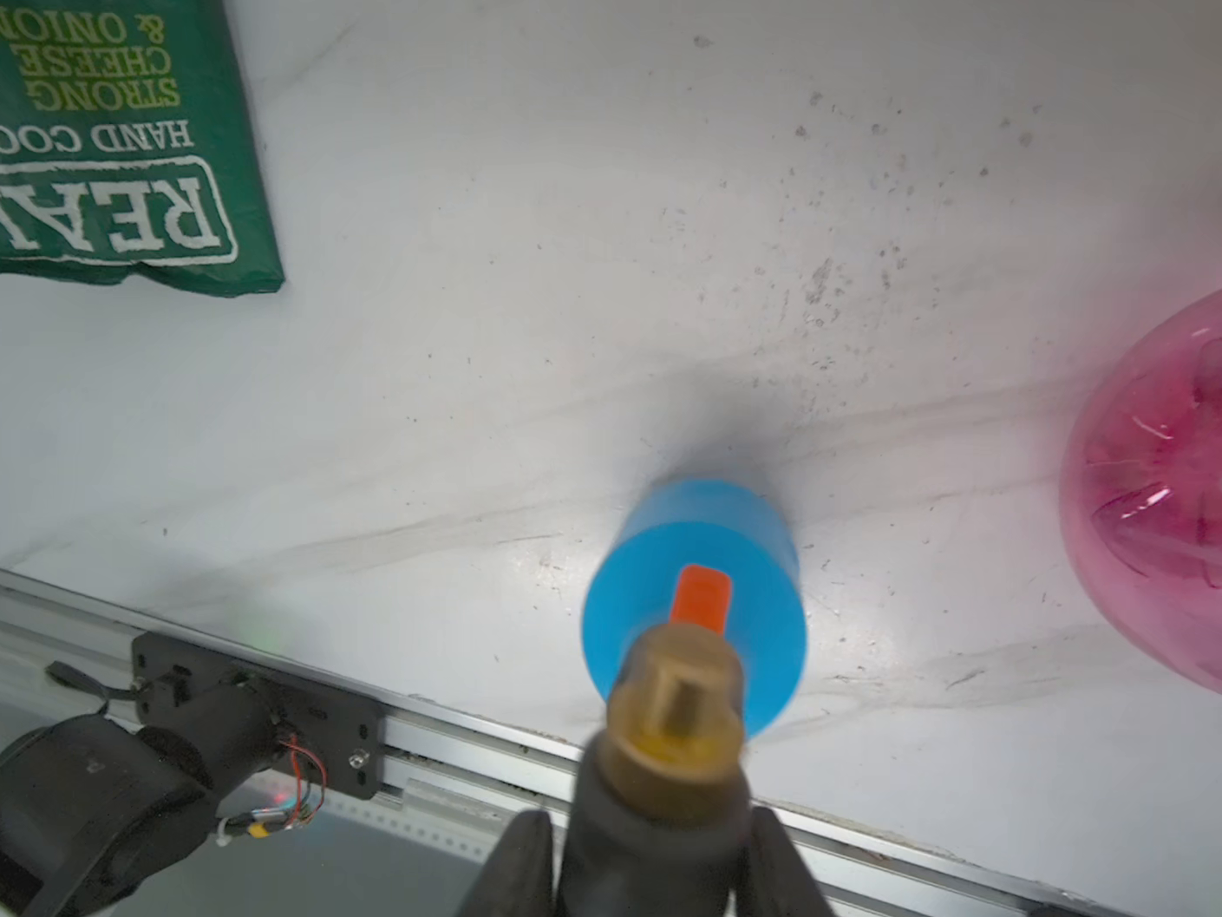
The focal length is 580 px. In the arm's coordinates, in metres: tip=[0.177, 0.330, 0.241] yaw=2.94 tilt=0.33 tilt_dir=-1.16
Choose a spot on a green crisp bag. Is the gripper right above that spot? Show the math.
Green crisp bag: at (81, 127)
Spot straight below the gripper: (647, 838)
Gap right in the picture ≈ -0.333 m
Gap up in the picture ≈ 0.188 m
Picture right, in the arm's axes = (cos(yaw), sin(yaw)) = (cos(2.94), sin(2.94)) = (-0.980, 0.200)
Picture up, in the arm's axes = (-sin(yaw), cos(yaw)) = (-0.200, -0.980)
Move = gap right × picture right + gap up × picture up = -0.333 × (-0.980, 0.200) + 0.188 × (-0.200, -0.980) = (0.289, -0.251) m
New position = tip + move = (0.177, 0.330) + (0.289, -0.251) = (0.466, 0.079) m
Length of the move = √(0.289² + (-0.251)²) = 0.383 m
Lined up (within 0.02 m)? 0.383 ≥ 0.02, so no
